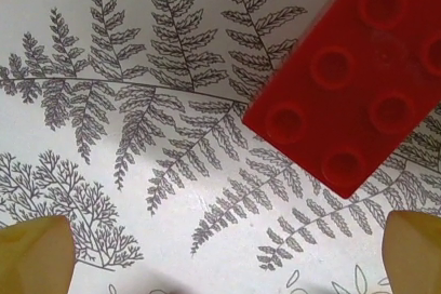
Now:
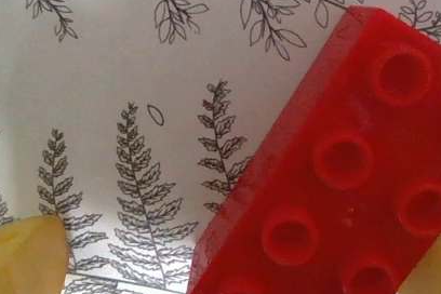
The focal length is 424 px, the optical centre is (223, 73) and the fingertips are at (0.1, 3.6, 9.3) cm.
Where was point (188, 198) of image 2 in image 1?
[208, 8]
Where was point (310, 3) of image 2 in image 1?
out of view
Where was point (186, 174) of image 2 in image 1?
out of view
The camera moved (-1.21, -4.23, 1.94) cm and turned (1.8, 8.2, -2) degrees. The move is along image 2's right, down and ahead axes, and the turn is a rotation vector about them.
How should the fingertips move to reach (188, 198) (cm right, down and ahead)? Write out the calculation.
Match in image 1: (208, 8)
Lens distortion: small
With the camera's turn undone = (208, 8) rotated by (-1.8, -8.2, 2) degrees = (149, 19)
Parallax in y = 19 - 198 = -179 px
Pixels from centre = 19 - 73 = -54 px
Depth = (focal length · move down - pixels from centre · move ahead) / parallax = (424 · (-4.23) - (-54) · 1.94) / (-179) = (-1793.52 - (-104.76)) / (-179) = -1688.76 / (-179) = 9.4 cm
Right of the camera = (x - centre x) · depth / focal length = (188 - 223) · 9.4 / 424 = -0.8 cm
Down from the camera = (y - centre y) · depth / focal length = (198 - 73) · 9.4 / 424 = 2.8 cm
From the fingertips = (right, down, depth) - fingertips = (-0.8, 2.8, 9.4) - (0.1, 3.6, 9.3) = (-0.9, -0.8, 0.1) cm
Between the fingers? yes
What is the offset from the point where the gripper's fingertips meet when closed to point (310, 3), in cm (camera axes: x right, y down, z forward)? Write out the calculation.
Match in image 1: out of view, so can't triangulate
Depth by eye ≈ 8.5 cm
Right of the camera = (x - centre x) · depth / focal length = (310 - 223) · 8.5 / 424 = 1.7 cm
Down from the camera = (y - centre y) · depth / focal length = (3 - 73) · 8.5 / 424 = -1.4 cm
From the fingertips = (right, down, depth) - fingertips = (1.7, -1.4, 8.5) - (0.1, 3.6, 9.3) = (1.6, -5.0, -0.8) cm
Between the fingers? no
